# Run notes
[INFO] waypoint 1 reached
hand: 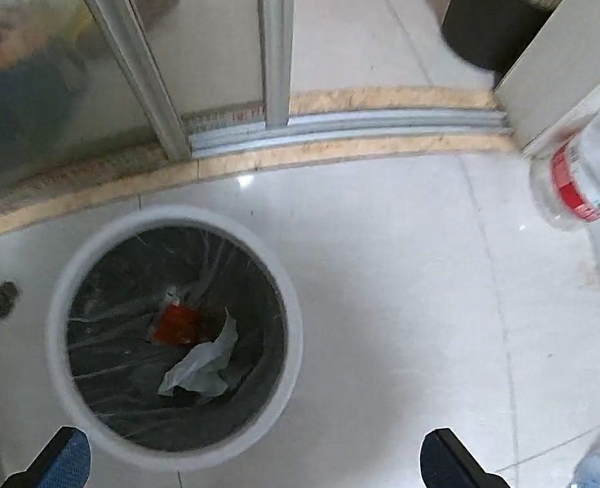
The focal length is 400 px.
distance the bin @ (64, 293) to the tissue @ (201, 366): 18.1 cm
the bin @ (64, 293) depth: 33.0 cm
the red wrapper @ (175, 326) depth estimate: 48.1 cm
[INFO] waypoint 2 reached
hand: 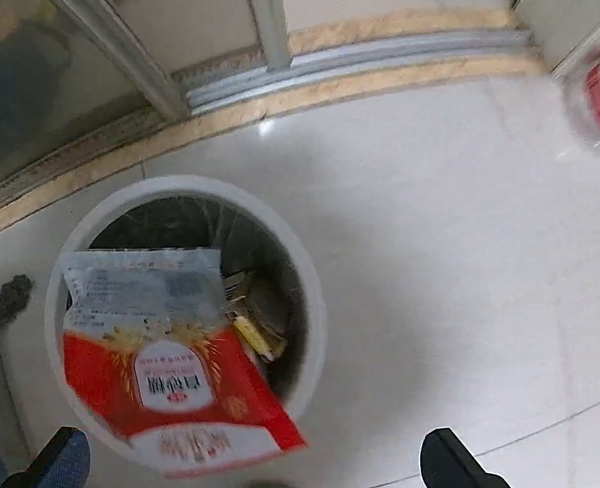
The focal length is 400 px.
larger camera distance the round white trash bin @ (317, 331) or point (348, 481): point (348, 481)
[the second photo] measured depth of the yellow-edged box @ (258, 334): 32.2 cm
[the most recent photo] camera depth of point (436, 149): 57.9 cm
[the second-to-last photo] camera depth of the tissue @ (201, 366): 43.2 cm
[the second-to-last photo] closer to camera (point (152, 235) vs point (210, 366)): point (152, 235)
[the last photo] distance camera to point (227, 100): 59.2 cm
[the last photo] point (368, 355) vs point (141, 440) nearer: point (141, 440)
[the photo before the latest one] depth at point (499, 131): 74.8 cm
